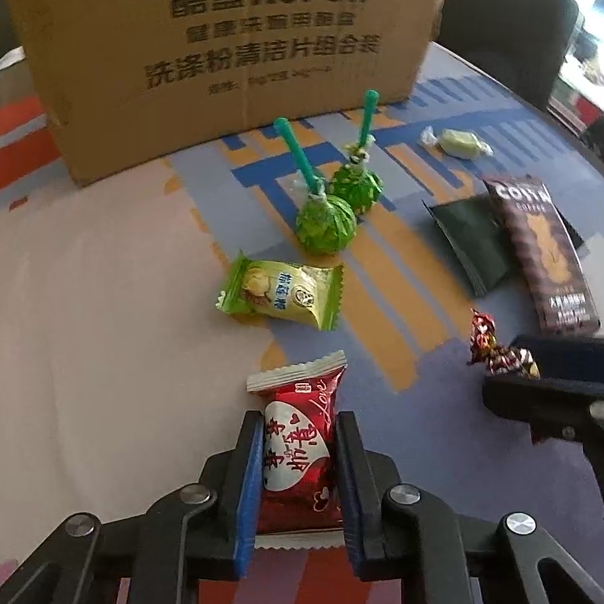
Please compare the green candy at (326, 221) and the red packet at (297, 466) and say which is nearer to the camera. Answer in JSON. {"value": "red packet"}
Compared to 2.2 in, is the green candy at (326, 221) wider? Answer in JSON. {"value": false}
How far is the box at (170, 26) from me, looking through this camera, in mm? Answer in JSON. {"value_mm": 124}
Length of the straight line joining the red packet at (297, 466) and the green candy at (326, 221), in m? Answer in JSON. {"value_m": 0.09}
